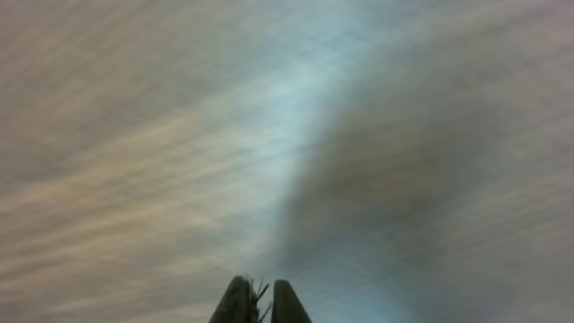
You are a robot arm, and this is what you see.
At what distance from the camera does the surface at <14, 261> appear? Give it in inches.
7.8 in

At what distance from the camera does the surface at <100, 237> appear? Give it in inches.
7.5 in

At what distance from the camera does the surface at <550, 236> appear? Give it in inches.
6.3 in

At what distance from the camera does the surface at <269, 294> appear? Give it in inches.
7.1 in

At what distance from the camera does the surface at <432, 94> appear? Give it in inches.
6.3 in

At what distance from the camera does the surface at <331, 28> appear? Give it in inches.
6.4 in

